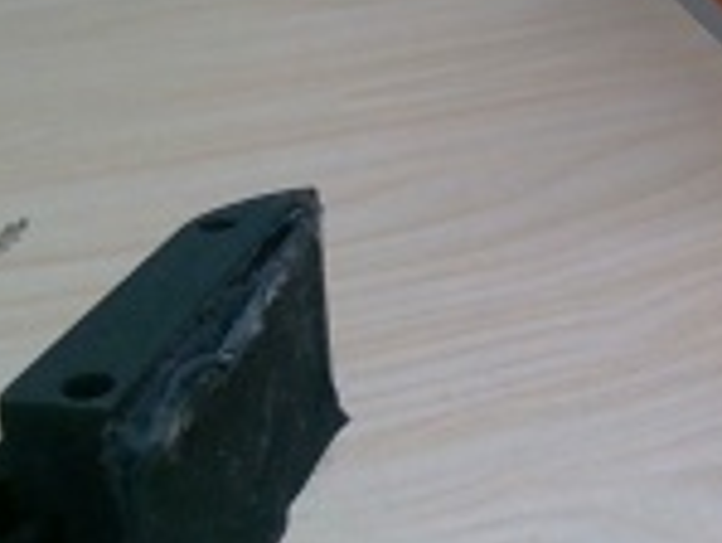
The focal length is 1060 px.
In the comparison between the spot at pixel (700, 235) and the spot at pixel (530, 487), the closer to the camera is the spot at pixel (530, 487).
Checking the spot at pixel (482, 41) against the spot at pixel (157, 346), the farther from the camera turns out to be the spot at pixel (482, 41).
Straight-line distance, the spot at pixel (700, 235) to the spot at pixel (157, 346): 21 centimeters.
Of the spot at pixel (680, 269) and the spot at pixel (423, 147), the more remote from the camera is the spot at pixel (423, 147).
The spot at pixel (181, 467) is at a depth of 8 centimeters.
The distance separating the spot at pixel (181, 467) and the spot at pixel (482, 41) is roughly 30 centimeters.
